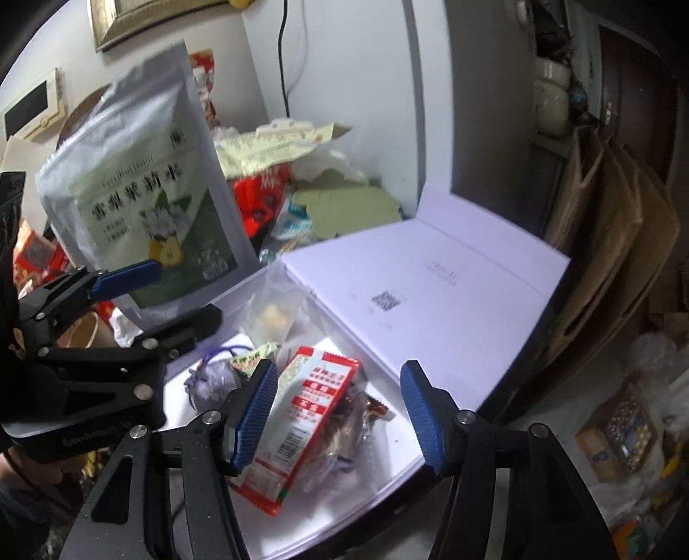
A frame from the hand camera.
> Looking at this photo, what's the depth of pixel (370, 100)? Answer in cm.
About 30.5 cm.
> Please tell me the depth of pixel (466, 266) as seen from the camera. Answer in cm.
Depth: 27.1 cm.
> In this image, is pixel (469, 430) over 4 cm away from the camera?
Yes.
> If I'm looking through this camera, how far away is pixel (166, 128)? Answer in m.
Roughly 0.146 m from the viewpoint.
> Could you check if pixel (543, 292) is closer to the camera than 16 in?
Yes.
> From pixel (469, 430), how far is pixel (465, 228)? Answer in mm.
Looks like 297 mm.
